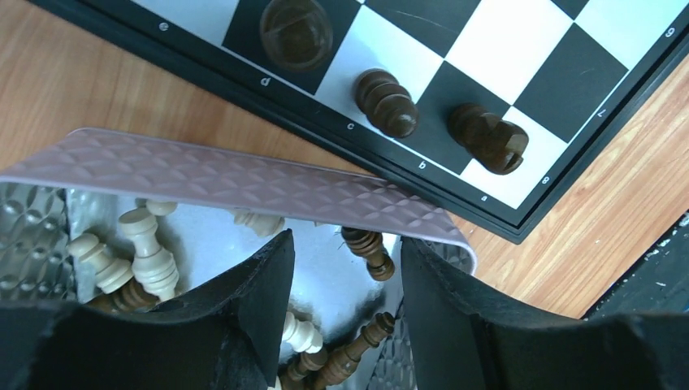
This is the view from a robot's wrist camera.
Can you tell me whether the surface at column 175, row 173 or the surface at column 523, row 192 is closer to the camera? surface at column 175, row 173
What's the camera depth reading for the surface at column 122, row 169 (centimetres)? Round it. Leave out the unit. 12
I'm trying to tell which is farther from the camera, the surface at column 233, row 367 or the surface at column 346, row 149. surface at column 346, row 149
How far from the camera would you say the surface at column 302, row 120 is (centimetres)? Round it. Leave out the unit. 13
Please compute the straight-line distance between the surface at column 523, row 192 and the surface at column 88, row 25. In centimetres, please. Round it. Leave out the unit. 18
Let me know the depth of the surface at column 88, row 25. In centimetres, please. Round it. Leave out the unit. 11
